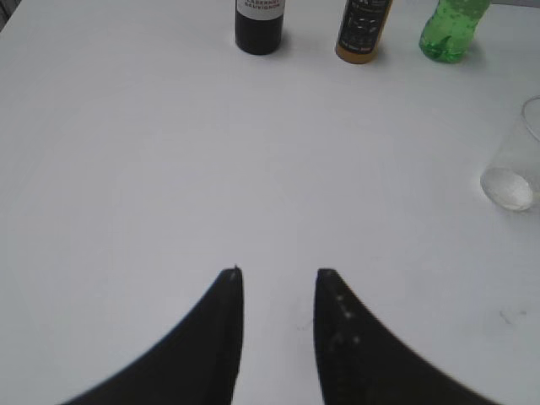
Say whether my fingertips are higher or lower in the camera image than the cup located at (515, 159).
Lower.
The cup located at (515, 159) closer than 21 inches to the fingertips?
Yes.
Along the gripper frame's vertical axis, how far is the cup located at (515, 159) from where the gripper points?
Down 1.4 inches.
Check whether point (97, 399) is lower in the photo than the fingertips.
Yes.
